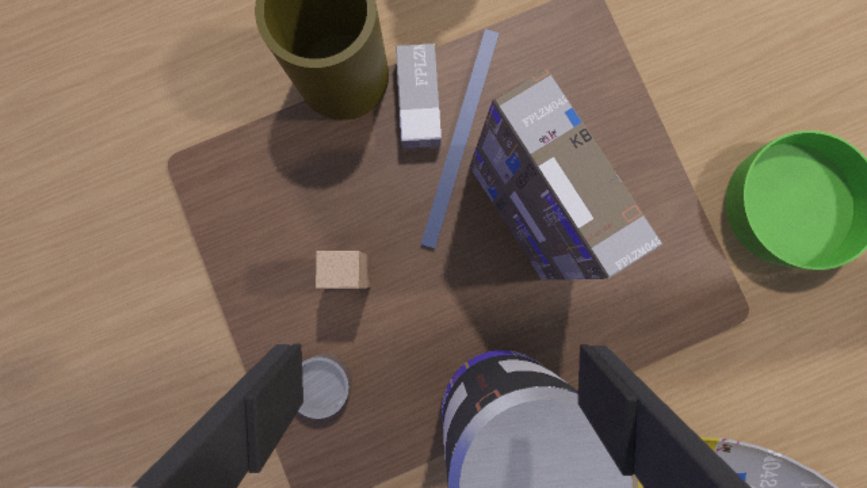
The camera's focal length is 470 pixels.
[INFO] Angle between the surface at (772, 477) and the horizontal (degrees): 37
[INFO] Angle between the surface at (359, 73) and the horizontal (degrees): 90
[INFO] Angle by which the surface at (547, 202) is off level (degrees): 90
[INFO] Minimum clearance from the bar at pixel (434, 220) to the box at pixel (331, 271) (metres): 0.032
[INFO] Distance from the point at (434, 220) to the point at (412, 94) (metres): 0.077
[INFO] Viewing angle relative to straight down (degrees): 5
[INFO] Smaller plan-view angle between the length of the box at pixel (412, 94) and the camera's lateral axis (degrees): 86
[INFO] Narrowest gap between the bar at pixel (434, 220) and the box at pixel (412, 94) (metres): 0.006
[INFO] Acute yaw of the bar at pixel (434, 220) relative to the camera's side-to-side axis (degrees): 73
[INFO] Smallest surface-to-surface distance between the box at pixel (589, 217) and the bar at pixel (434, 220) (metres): 0.006
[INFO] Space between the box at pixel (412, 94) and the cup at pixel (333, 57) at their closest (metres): 0.006
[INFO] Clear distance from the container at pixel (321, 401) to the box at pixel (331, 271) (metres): 0.041
